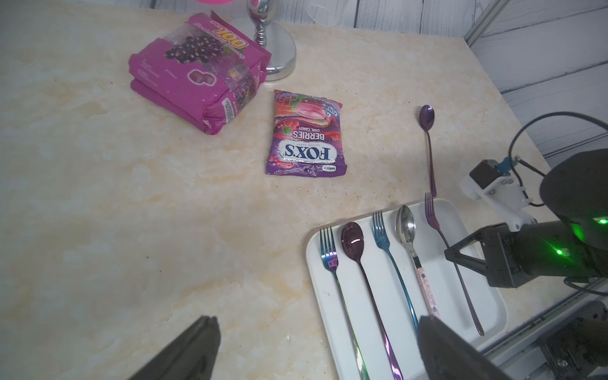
Q1. Should you shift left or right to be lined up with the silver spoon @ (404,224)?
A1. right

Q2. would 160 mm of forward travel leave the gripper short of the purple candy bag @ (307,153)
Reply YES or NO.
A2. YES.

Q3. pointing at the pink candy bag @ (199,72): required horizontal and vertical move
Answer in millimeters. A rough figure will do.
A3. 150 to the left, 100 up

Q4. Left or right of the gripper: the pink handle @ (421,275)?
A4. right

Q5. Distance from the jaw tips to the pink handle @ (421,275) along the approach axis? Answer in millimeters. A rough figure will do. Digits only.
A5. 179

Q6. Let me know the depth of the silver spoon @ (404,224). Answer in millimeters. A rough figure will do. Digits only.
A6. 341

Q7. With 600 mm more along my pointing direction, would I still be short of the pink candy bag @ (199,72)? Reply YES or NO.
A7. NO.

